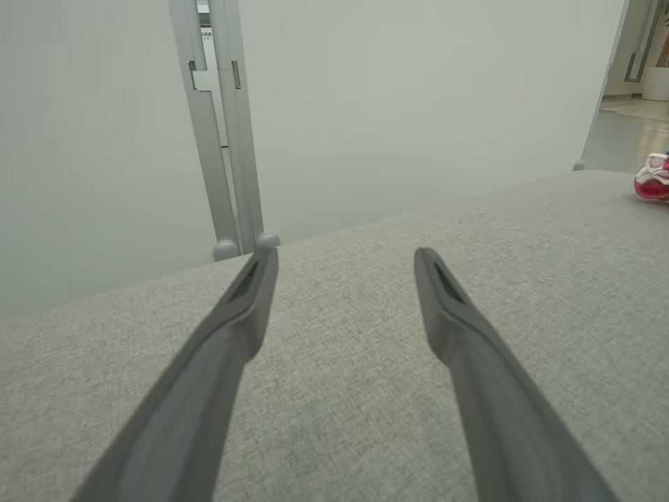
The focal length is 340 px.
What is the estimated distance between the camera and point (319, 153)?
1.825 feet

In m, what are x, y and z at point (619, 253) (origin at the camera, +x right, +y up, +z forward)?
(0.206, -0.002, 0.241)

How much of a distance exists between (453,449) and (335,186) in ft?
1.678

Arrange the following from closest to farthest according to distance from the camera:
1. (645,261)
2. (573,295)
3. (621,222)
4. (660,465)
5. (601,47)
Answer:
(660,465), (573,295), (645,261), (621,222), (601,47)

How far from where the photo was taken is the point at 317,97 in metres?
0.513

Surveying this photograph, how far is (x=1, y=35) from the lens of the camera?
0.333 m

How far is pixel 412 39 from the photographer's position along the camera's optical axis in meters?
0.542

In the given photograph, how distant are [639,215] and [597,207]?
3.4 centimetres

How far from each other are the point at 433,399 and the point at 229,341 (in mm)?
101

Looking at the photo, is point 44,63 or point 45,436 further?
point 44,63

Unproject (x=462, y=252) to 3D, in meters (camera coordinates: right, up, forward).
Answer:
(0.094, 0.000, 0.249)

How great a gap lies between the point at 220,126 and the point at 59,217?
241mm

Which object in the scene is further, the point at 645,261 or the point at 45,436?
the point at 645,261

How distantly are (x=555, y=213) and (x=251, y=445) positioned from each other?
324 mm

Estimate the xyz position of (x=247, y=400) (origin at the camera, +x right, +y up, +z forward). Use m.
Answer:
(-0.036, -0.062, 0.143)

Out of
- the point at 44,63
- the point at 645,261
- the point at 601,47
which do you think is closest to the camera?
the point at 645,261

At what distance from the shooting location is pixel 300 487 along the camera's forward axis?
0.371ft

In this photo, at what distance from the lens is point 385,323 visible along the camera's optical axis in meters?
0.182

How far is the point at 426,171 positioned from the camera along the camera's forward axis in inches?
26.84

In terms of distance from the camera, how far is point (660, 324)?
17.5 centimetres

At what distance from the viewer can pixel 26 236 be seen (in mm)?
423

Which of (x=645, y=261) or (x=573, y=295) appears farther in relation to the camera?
(x=645, y=261)

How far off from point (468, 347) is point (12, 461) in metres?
0.165
